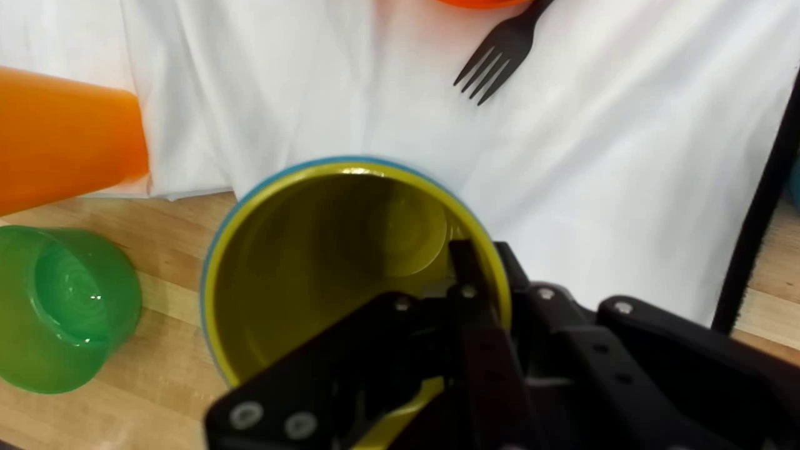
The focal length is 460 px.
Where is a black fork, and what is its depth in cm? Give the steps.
Pixel: (507, 53)
Edge pixels: (490, 32), (524, 60)
Span in pixels = √((524 − 490)² + (60 − 32)²) = 44 px
Physical span ≈ 2.6 cm
Distance = focal length × physical span / span in pixels = 460 × 2.6 / 44 = 27.2 cm
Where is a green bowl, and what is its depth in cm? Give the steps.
Pixel: (69, 313)
Edge pixels: (71, 229), (71, 390)
Span in pixels = 390 − 229 = 161 px
Physical span ≈ 11.3 cm
Distance = focal length × physical span / span in pixels = 460 × 11.3 / 161 = 32.3 cm
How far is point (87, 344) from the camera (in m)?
0.351
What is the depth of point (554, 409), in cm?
8.7
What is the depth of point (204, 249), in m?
0.330
